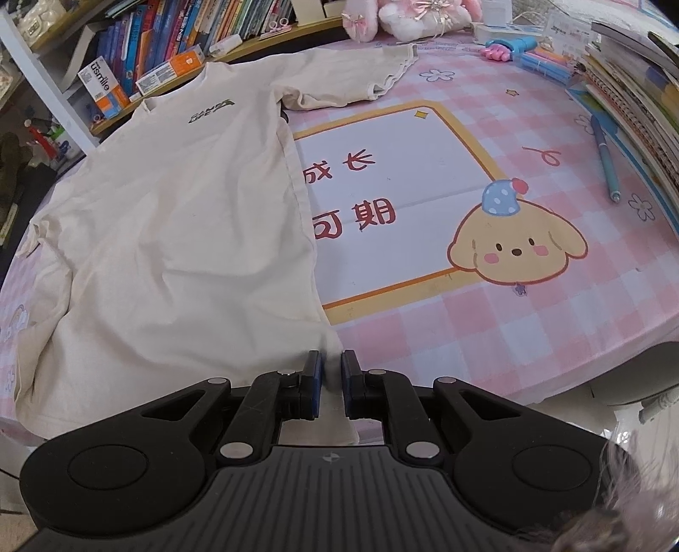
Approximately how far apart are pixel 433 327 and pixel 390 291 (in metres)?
0.034

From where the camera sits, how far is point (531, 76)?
27.9 cm

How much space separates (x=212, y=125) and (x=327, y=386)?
38.6 centimetres

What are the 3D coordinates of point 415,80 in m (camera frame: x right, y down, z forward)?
(0.105, -0.243, 0.313)

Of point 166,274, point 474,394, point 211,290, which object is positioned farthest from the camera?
point 166,274

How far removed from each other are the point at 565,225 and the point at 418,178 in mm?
118

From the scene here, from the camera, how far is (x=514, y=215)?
19.1 cm

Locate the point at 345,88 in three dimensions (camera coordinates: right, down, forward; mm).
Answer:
(21, -233, 327)

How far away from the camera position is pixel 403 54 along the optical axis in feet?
1.144

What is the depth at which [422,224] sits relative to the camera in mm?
206

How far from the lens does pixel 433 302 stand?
0.178 meters

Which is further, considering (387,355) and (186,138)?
(186,138)

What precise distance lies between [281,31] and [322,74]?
0.230 meters

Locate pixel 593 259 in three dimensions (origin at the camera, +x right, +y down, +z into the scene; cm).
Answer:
(17.9, -1.7, 15.8)

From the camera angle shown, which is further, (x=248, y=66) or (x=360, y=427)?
(x=248, y=66)

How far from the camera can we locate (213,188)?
11.47 inches

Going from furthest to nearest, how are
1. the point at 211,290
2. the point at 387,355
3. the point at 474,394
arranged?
the point at 211,290 > the point at 387,355 > the point at 474,394

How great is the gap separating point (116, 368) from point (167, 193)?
0.209 meters

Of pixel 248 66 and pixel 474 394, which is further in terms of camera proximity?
pixel 248 66

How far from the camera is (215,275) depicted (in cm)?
21.4

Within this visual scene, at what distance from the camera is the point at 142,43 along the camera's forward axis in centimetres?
44.1

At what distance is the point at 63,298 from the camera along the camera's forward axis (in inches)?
11.01

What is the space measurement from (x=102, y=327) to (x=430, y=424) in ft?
0.901
